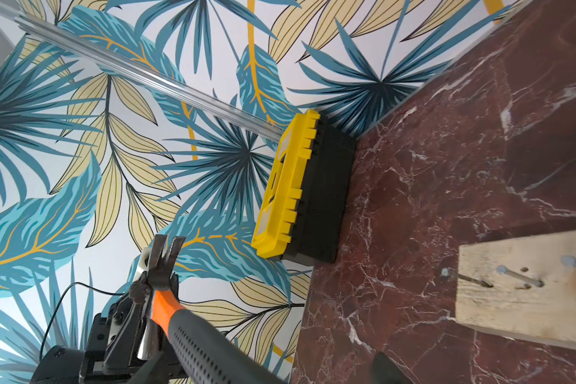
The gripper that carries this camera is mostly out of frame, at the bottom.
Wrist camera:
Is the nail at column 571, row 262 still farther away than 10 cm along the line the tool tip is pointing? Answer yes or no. no
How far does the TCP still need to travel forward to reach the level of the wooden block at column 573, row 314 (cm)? ~8.3 cm
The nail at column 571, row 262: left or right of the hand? right
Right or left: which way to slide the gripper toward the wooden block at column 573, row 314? right
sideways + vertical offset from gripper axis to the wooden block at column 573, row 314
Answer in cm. right: 22.6 cm / down: 6.0 cm
